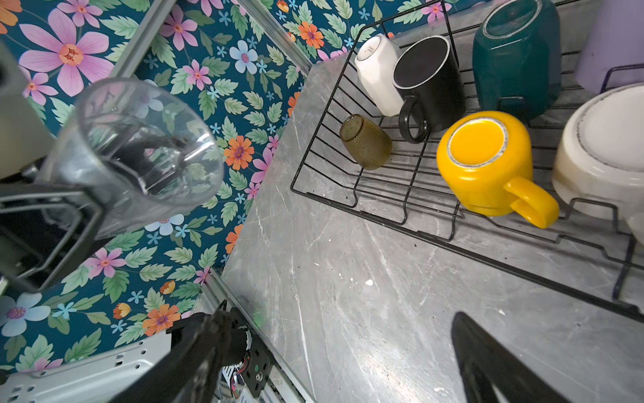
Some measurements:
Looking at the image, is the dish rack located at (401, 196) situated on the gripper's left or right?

Right, as far as I can tell.

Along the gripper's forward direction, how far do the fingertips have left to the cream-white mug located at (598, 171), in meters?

That'd be 0.096 meters.

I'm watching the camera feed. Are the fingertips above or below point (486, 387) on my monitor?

The fingertips appear above point (486, 387) in the image.

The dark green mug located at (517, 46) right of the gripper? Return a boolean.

true

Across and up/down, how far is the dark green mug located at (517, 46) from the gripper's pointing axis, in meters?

To center the dark green mug located at (517, 46) on the tool axis, the gripper moves 0.177 meters right and 0.109 meters up.

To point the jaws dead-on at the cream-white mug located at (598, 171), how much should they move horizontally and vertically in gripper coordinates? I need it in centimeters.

Aligning the claw with the cream-white mug located at (598, 171) in the tool frame takes 20.0 centimeters right and 2.5 centimeters up.

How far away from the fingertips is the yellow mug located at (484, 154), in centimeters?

The yellow mug located at (484, 154) is 19.8 centimeters away.

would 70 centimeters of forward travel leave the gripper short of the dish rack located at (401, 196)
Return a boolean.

false

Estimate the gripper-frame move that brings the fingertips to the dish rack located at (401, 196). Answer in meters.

The TCP reaches the dish rack located at (401, 196) after a tool-frame translation of 0.115 meters right, 0.091 meters down and 0.284 meters forward.

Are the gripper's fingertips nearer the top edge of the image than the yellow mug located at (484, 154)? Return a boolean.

False.

